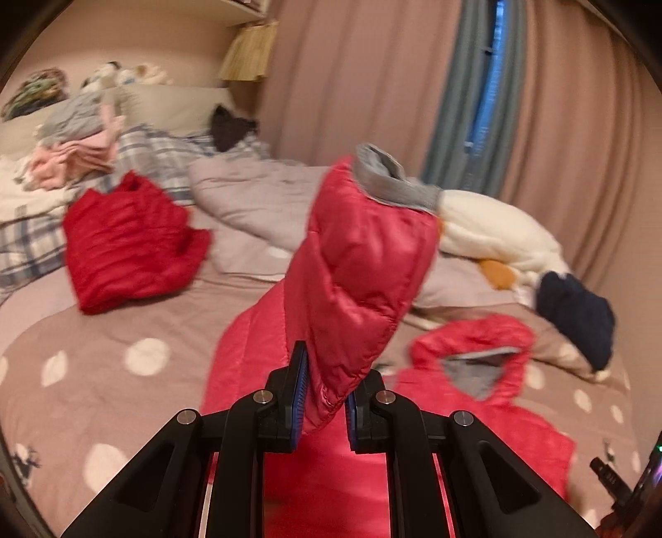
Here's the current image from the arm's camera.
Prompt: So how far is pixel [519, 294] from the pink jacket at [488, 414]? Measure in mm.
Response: about 288mm

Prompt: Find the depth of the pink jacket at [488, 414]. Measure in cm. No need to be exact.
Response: about 28cm

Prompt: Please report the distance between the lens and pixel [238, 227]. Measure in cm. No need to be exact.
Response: about 63cm

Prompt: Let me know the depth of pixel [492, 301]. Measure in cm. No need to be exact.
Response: about 43cm

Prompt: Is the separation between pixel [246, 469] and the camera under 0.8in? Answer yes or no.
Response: no

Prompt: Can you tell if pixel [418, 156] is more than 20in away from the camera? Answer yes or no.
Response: yes

